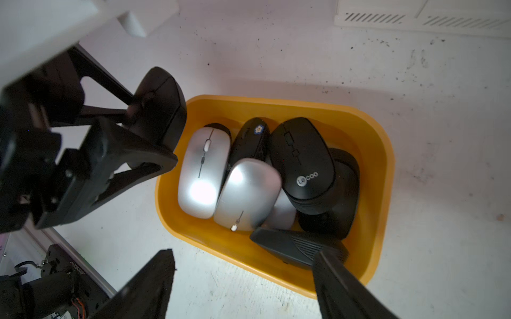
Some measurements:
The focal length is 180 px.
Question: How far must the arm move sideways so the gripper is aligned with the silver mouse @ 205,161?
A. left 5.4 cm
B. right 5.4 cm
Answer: A

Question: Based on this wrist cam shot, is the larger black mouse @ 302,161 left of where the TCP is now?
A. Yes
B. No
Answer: B

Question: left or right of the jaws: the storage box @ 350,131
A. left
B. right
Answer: B

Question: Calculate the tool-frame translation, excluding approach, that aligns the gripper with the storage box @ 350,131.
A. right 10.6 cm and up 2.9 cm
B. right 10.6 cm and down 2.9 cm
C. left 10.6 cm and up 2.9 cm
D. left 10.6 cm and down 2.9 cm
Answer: A

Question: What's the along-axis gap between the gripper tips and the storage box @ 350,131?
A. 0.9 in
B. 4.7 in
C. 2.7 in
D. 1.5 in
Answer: B

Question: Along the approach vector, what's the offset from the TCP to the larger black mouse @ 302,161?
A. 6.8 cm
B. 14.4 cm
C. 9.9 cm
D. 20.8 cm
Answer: C

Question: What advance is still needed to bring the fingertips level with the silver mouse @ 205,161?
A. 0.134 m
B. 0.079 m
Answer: A

